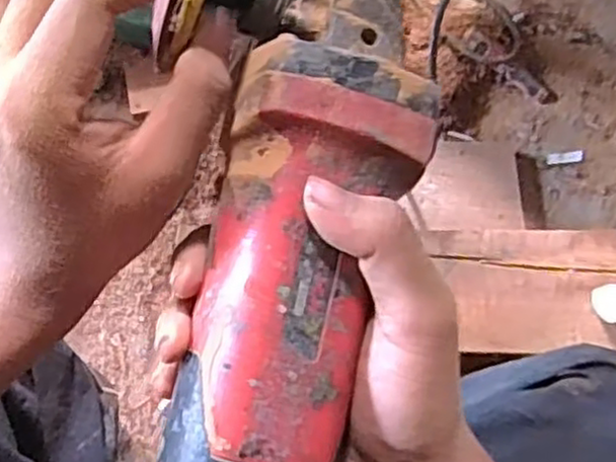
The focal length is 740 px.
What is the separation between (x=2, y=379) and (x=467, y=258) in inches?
22.05

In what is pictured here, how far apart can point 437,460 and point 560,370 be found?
14.7 centimetres

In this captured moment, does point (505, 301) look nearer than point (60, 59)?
No

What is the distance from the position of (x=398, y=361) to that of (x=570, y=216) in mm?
645

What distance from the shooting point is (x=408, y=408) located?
0.254 m

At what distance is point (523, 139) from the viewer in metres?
0.871

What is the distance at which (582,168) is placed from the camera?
87.0 centimetres

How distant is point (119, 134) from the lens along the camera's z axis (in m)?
0.240

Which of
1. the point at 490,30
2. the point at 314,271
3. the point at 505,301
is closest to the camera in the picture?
the point at 314,271

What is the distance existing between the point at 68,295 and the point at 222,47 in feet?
0.350

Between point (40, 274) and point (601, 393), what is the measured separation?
256mm

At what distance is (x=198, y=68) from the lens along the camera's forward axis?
24.6 cm

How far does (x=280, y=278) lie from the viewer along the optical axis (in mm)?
246

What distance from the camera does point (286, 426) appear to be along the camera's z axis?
9.56 inches

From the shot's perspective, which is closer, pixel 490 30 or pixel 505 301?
pixel 505 301

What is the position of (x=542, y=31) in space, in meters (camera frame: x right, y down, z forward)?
(0.269, -0.236, 0.904)

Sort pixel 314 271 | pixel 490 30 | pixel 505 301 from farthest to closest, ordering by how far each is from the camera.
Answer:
pixel 490 30, pixel 505 301, pixel 314 271

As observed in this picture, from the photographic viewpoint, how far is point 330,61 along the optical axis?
0.811 ft

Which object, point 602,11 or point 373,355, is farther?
point 602,11

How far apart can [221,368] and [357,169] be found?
8.1 centimetres

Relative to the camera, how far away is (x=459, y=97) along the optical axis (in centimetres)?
86.7

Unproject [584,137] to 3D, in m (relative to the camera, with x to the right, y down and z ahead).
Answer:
(0.301, -0.108, 0.878)

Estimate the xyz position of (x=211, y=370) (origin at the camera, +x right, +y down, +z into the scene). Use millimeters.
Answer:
(-33, 46, 245)
